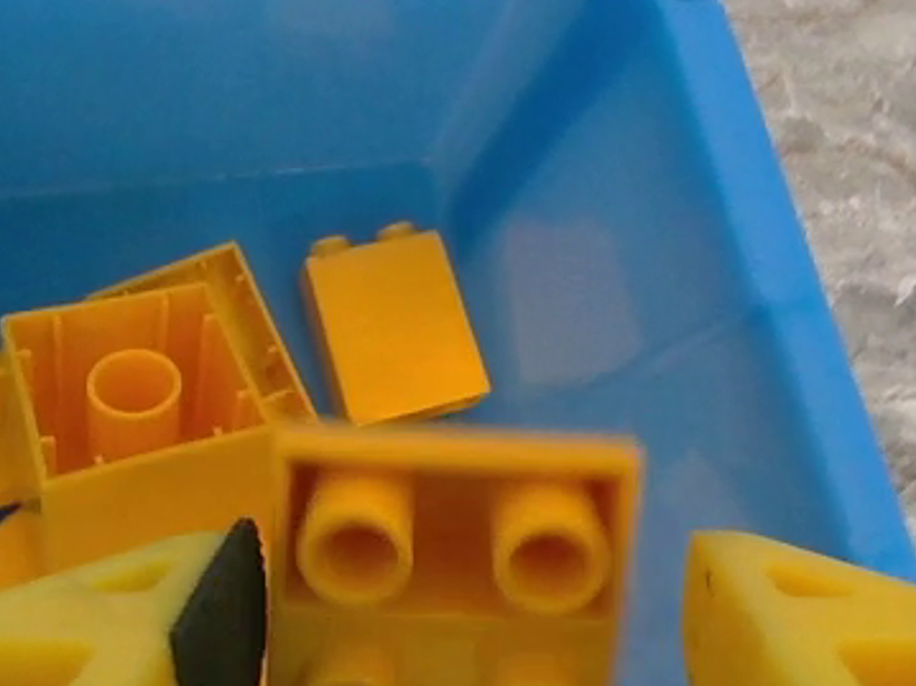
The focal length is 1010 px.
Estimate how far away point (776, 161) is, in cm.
14.1
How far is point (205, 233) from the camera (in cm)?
22.8
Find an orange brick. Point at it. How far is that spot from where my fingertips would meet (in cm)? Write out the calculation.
Where the fingertips would meet: pixel (465, 587), depth ≈ 9.3 cm
Orange brick: pixel (445, 554), depth ≈ 9.6 cm
Ahead = object depth - fingertip depth = 9.6 - 9.3 = 0.3 cm
Right of the fingertips ≈ -0.2 cm
Down from the fingertips ≈ -0.2 cm
Straight-line distance = √(ahead² + right² + down²) = √(0.3² + (-0.2)² + (-0.2)²) = 0.4 cm
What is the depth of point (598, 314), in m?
0.17
